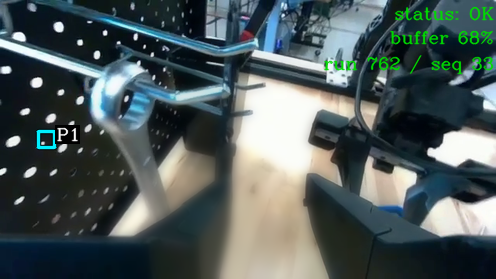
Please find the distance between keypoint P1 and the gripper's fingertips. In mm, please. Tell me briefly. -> Distance from the fingertips to keypoint P1: 165 millimeters.
